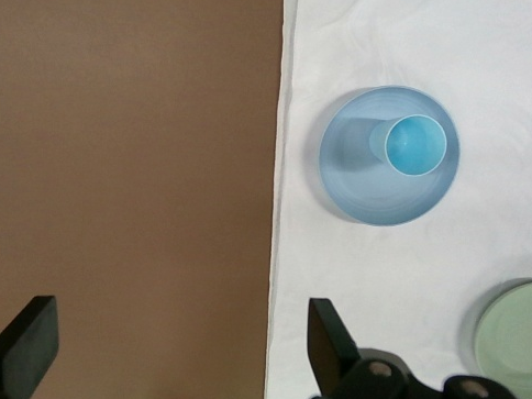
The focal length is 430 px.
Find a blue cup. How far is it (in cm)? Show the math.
Position in the image: (418, 144)
Endpoints: (369, 145), (446, 145)
Span in the image = 446 − 369 = 77 px
True span ≈ 9.4 cm
Depth = focal length × true span ÷ span in the image = 430 × 9.4 ÷ 77 = 52.5 cm
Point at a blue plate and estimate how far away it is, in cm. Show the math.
Position in the image: (354, 188)
Endpoints: (317, 159), (459, 153)
Span in the image = √((459 − 317)² + (159 − 153)²) = 142 px
True span ≈ 20.0 cm
Depth = focal length × true span ÷ span in the image = 430 × 20.0 ÷ 142 = 60.6 cm
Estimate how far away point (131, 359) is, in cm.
66.2
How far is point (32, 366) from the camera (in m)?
0.130
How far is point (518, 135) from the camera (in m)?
0.603
